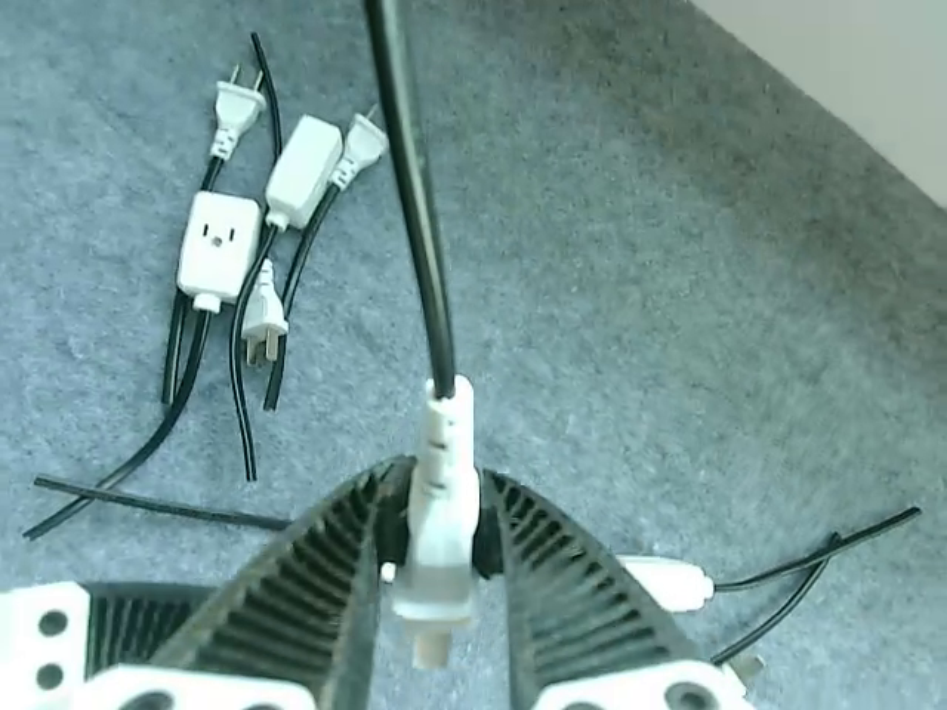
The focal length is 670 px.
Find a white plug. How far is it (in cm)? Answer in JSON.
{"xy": [222, 235], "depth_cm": 31.7}
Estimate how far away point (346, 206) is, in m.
0.35
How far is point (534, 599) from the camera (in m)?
0.10
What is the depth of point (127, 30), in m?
0.36
